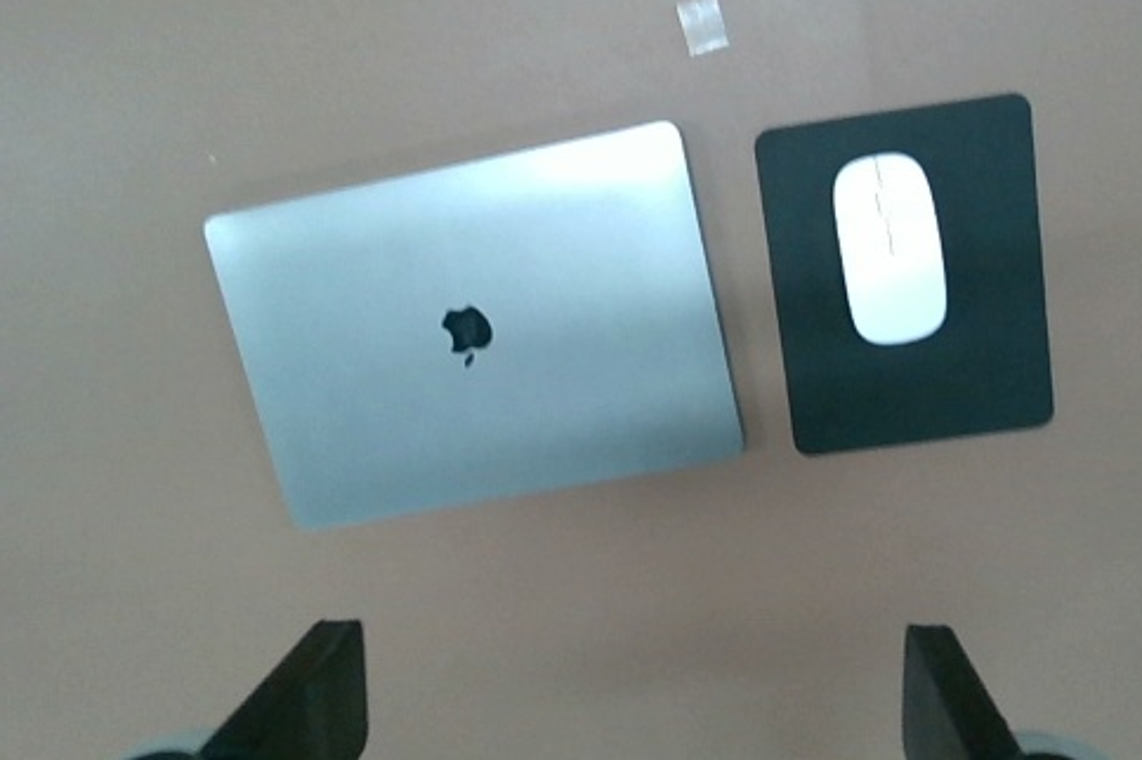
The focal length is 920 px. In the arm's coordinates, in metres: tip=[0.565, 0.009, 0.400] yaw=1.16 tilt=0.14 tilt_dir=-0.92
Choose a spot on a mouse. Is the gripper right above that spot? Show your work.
Mouse: at (883, 197)
Spot straight below the gripper: (722, 261)
Error right in the picture ≈ 0.097 m
Error up in the picture ≈ 0.038 m
Picture right, in the arm's axes = (cos(yaw), sin(yaw)) = (cos(1.16), sin(1.16)) = (0.399, 0.917)
Picture up, in the arm's axes = (-sin(yaw), cos(yaw)) = (-0.917, 0.399)
Move = error right × picture right + error up × picture up = 0.097 × (0.399, 0.917) + 0.038 × (-0.917, 0.399) = (0.004, 0.104) m
New position = tip + move = (0.565, 0.009) + (0.004, 0.104) = (0.569, 0.113) m
Distance to move = √(0.004² + 0.104²) = 0.104 m
Lined up (within 0.02 m)? 0.104 ≥ 0.02, so no
